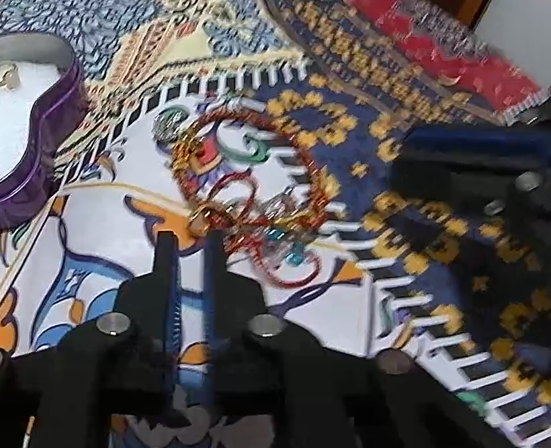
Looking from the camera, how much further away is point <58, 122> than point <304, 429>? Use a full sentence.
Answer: Along the optical axis, point <58, 122> is offset behind point <304, 429> by 108 millimetres.
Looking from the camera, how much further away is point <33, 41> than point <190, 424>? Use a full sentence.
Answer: Along the optical axis, point <33, 41> is offset behind point <190, 424> by 62 millimetres.
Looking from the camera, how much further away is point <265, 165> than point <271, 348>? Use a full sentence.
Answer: Along the optical axis, point <265, 165> is offset behind point <271, 348> by 87 millimetres.
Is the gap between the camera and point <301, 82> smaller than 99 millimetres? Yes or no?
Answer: No.
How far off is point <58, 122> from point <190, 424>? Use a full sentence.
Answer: The Euclidean distance from point <190, 424> to point <58, 122> measures 146 millimetres.
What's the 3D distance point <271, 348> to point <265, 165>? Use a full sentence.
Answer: The real-world distance between point <271, 348> and point <265, 165> is approximately 100 millimetres.
